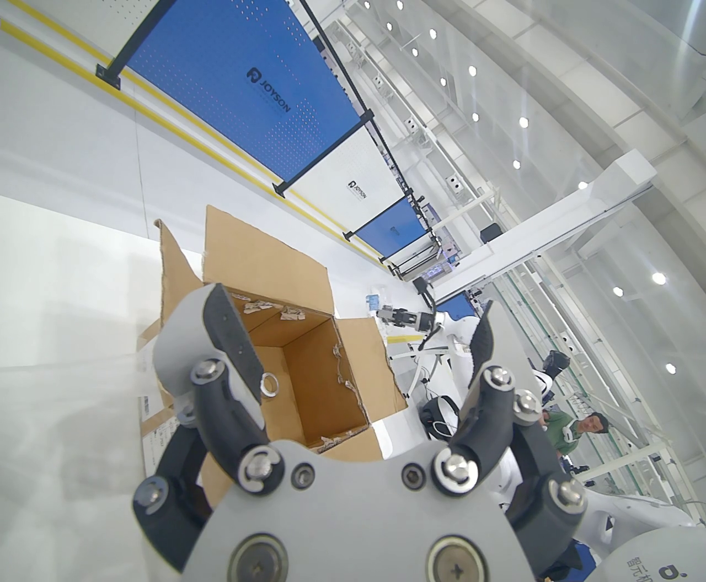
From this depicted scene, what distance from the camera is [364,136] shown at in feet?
8.123

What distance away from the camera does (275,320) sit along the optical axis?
0.508 m

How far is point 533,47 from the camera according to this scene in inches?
208.61

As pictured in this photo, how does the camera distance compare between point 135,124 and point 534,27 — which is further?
point 534,27

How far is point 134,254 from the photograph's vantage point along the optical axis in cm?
43.8

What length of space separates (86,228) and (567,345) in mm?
8430

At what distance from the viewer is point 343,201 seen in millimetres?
3209

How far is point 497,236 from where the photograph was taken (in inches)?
235.71

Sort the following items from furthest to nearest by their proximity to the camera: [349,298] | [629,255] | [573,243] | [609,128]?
1. [573,243]
2. [629,255]
3. [609,128]
4. [349,298]

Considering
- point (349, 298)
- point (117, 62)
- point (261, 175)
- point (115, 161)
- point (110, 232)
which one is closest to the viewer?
point (110, 232)

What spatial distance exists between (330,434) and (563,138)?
796.4 cm

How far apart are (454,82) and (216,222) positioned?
27.241 ft

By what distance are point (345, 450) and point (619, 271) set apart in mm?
8614

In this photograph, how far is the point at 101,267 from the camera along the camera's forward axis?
1.252 ft

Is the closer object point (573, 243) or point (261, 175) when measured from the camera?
point (261, 175)

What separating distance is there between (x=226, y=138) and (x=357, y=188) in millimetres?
1457

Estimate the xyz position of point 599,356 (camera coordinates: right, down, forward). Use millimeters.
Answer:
(5908, 1619, 6158)

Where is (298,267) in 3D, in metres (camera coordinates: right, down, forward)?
(-0.119, -0.047, 0.518)

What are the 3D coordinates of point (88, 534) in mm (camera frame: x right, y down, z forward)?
(-277, 250, 233)

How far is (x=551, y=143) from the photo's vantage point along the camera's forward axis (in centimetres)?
577.4

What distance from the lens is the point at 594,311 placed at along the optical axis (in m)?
6.380

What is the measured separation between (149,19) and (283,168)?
1329 millimetres
